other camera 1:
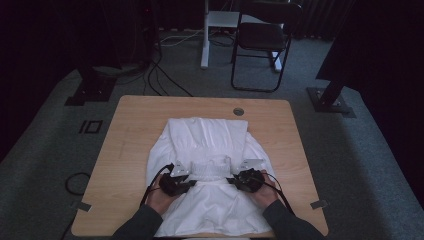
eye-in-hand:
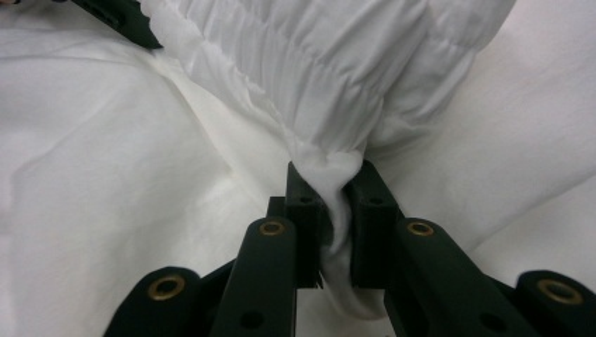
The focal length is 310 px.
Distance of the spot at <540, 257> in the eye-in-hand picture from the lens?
4.9 in, roughly.
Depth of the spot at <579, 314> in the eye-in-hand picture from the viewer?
Depth: 2.0 in.
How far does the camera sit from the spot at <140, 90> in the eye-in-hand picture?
Roughly 6.3 in.
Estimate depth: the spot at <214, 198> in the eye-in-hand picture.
It's roughly 5.4 in from the lens.
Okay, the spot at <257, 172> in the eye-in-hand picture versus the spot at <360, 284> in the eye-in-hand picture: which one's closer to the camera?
The spot at <360, 284> in the eye-in-hand picture is nearer.
